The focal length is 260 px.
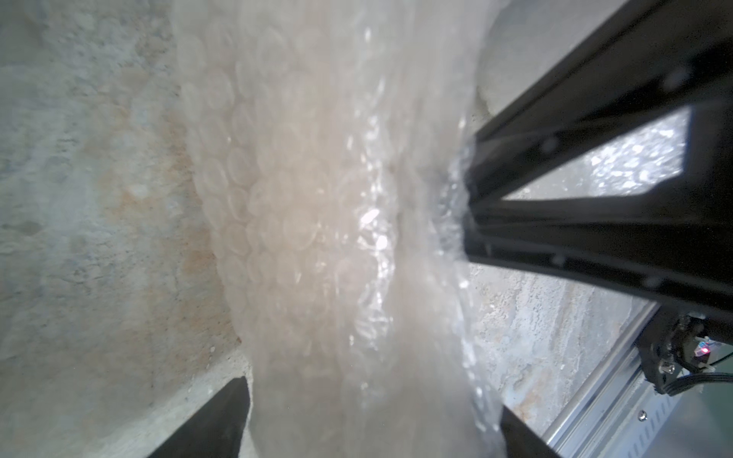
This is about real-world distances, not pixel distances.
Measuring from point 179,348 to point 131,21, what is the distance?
0.372ft

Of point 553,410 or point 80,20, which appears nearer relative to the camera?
point 80,20

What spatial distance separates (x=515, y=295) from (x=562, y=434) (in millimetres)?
137

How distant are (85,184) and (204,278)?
0.159 ft

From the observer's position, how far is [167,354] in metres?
0.102

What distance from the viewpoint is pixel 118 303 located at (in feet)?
0.310

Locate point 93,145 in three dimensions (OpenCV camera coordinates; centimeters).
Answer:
(-9.2, -2.8, 8.8)

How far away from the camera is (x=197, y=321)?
104mm

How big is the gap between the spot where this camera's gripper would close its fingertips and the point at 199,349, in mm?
67

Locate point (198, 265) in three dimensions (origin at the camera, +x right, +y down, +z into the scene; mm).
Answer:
(-65, 12, 103)

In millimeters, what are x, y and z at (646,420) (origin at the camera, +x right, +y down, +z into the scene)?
(300, 183, 267)

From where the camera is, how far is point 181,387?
104mm

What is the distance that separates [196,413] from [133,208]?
0.070 meters

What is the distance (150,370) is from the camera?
100 mm

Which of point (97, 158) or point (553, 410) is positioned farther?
point (553, 410)

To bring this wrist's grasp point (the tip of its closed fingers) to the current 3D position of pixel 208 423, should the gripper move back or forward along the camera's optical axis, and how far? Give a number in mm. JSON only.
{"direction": "back", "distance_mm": 26}

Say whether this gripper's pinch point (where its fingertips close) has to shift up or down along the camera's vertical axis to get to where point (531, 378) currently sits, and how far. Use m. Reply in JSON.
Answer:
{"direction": "down", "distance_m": 0.051}

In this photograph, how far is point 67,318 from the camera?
3.52 inches

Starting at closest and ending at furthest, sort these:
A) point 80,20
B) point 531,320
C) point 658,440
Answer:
point 80,20 < point 531,320 < point 658,440

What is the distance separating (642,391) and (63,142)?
0.460 metres

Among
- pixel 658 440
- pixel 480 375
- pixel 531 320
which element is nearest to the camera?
pixel 480 375

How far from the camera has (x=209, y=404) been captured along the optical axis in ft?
0.249

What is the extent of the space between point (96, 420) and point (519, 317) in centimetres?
22.8

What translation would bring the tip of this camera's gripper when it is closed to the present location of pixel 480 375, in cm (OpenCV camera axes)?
(7.6, 3.3, 6.5)

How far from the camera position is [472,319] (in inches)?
6.29

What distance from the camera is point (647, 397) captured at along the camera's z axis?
0.867ft

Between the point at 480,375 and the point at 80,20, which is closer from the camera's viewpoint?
the point at 80,20
